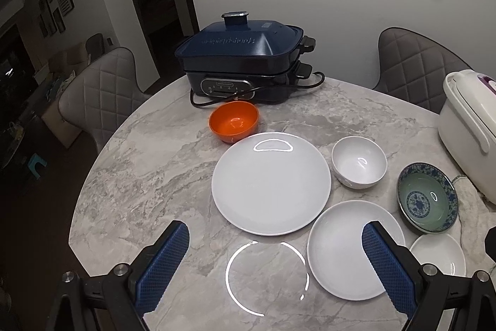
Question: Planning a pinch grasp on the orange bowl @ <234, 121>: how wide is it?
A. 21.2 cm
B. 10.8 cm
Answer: B

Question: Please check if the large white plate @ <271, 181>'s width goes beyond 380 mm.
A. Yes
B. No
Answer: B

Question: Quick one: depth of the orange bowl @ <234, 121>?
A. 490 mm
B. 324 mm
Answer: A

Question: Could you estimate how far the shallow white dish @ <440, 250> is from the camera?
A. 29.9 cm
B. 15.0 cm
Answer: A

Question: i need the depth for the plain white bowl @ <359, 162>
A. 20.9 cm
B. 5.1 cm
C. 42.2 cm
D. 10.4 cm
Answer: C

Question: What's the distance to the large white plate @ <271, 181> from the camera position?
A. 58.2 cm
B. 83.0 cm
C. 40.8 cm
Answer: C

